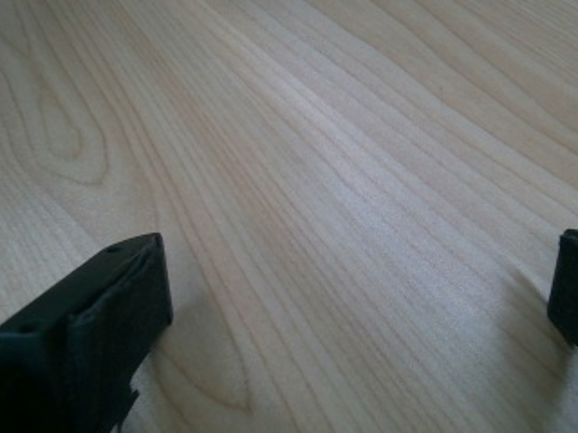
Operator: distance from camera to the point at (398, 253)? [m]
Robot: 0.101
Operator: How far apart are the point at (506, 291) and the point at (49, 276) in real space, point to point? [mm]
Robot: 116
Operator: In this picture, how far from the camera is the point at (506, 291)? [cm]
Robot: 9.4
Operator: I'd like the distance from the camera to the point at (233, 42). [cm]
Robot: 14.2
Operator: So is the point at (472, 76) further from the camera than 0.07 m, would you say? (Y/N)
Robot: Y
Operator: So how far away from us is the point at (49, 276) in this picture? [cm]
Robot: 10.6
